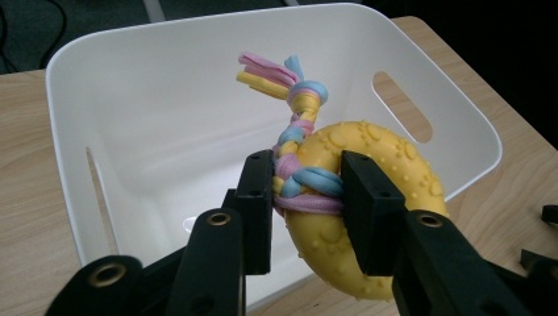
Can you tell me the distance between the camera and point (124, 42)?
184 mm

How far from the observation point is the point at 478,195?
14.23 inches

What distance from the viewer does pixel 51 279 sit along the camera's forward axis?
0.226 meters

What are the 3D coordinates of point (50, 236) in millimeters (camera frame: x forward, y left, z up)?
(241, 195, -66)

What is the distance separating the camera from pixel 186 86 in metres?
0.236

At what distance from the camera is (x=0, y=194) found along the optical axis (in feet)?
0.820

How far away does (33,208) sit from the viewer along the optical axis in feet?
0.819

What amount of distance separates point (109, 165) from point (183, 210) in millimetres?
78

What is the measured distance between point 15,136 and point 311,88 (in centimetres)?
31.0

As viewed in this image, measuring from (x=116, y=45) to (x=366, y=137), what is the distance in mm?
170

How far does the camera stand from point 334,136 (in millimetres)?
103

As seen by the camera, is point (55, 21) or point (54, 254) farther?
point (55, 21)

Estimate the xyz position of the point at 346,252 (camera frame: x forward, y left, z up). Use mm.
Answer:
(92, -22, -30)

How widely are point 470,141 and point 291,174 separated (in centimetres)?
18.8

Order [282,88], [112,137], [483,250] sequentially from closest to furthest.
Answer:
[282,88] → [112,137] → [483,250]

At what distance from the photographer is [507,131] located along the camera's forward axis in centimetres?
43.9

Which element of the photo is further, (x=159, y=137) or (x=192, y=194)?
(x=192, y=194)

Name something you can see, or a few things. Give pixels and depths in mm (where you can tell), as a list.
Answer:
- tub [130,119]: 229 mm
- yellow knobbly ring toy [408,167]
